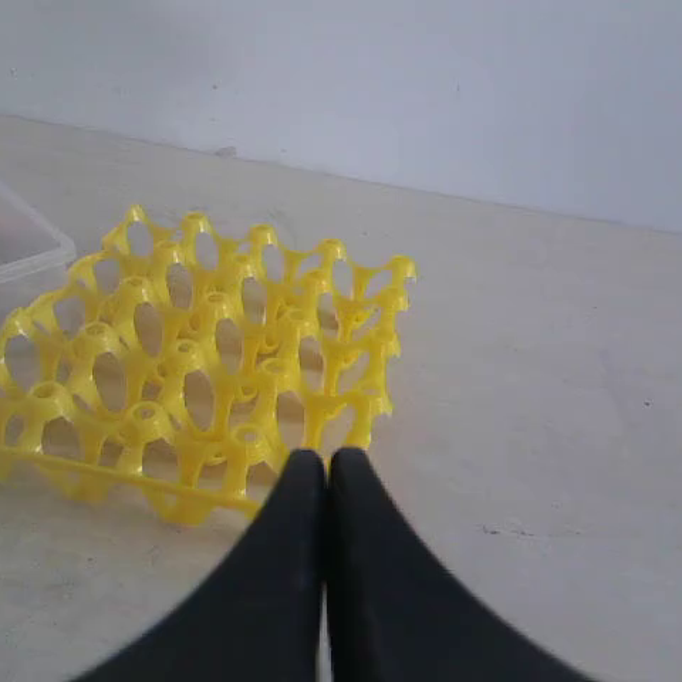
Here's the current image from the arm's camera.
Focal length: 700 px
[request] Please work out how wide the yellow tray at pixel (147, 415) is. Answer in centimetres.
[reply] I'd say 21.1 centimetres.
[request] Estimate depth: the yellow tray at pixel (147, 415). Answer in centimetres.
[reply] 32.7 centimetres, roughly.
